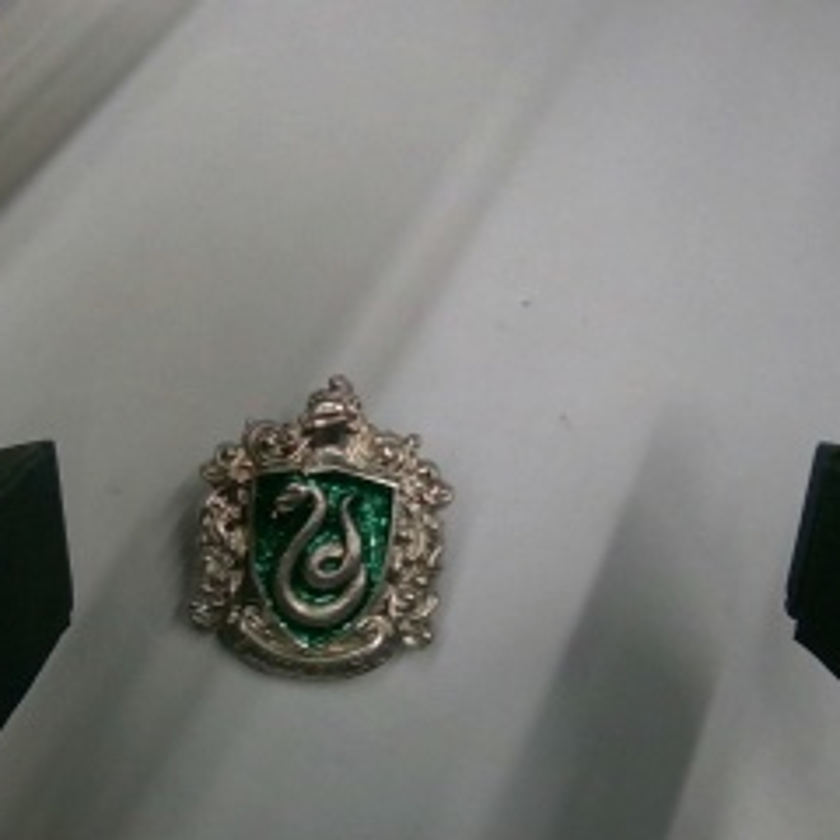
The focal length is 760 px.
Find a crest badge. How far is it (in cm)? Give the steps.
Location: (320, 530)
Opposite edges: (310, 677), (333, 381)
Size in pixels = √((333 − 310)² + (677 − 381)²) = 297 px
Real size ≈ 4.0 cm
Depth = focal length × real size / size in pixels = 760 × 4.0 / 297 = 10.2 cm
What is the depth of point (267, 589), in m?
0.102
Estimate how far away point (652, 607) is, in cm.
11.3
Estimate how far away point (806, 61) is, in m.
0.162
